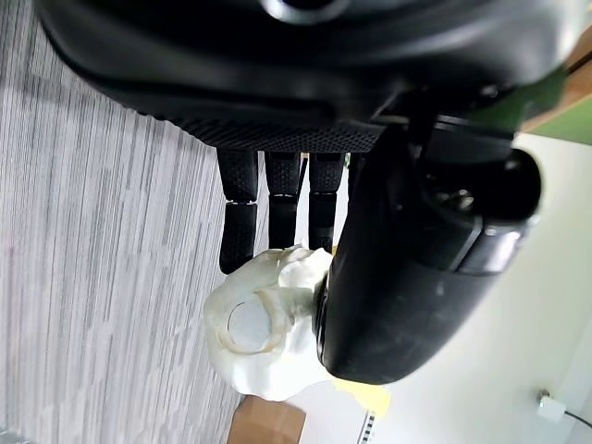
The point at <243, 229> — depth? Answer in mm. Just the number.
151
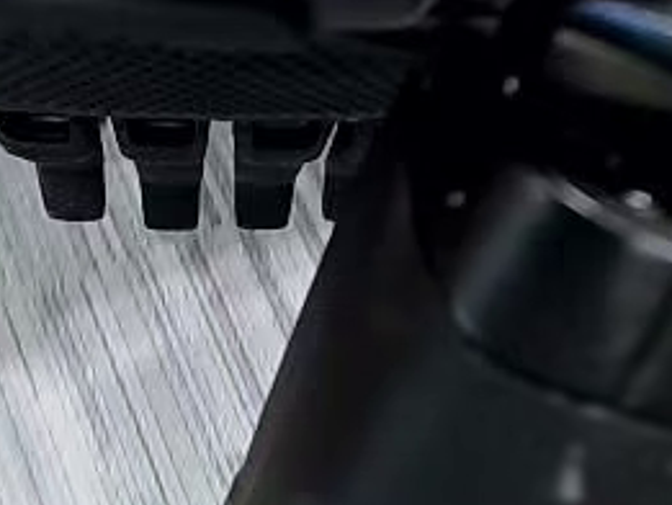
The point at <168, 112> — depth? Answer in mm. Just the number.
84
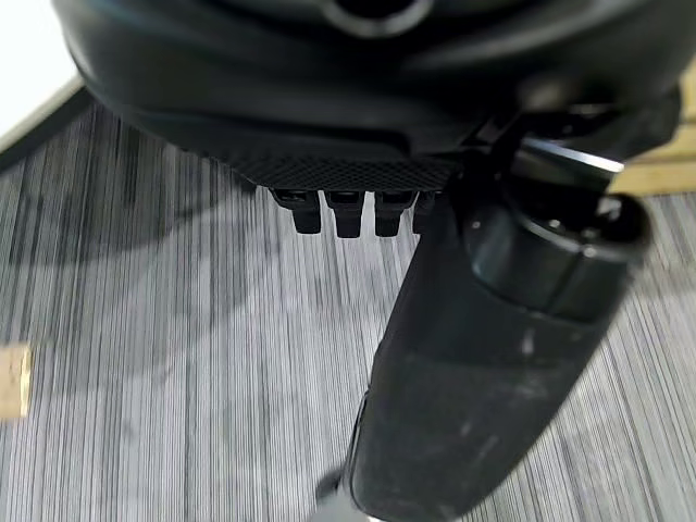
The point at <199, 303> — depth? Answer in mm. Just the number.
630
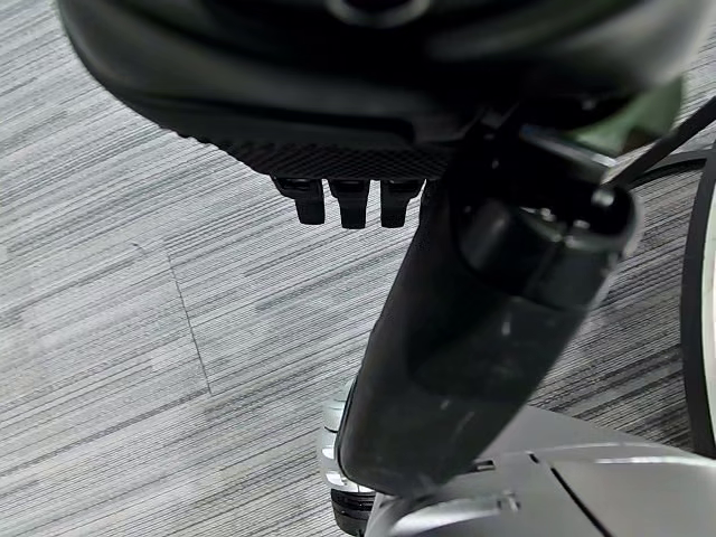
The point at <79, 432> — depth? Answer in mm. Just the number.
588
